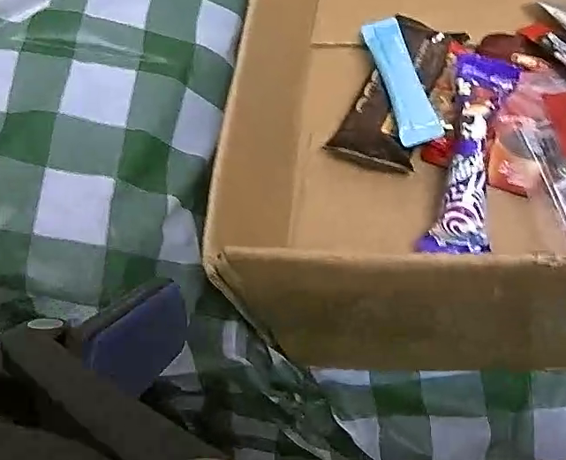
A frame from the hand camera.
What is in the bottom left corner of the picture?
part of a dark gripper
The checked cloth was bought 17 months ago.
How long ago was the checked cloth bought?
17 months ago
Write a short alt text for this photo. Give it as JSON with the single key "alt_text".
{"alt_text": "An open cardboard box holding wrapped snacks, on a green and white checked cloth"}
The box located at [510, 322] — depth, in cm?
About 28.1cm.
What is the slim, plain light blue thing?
It is a small light blue packet, shaped like a narrow stick.
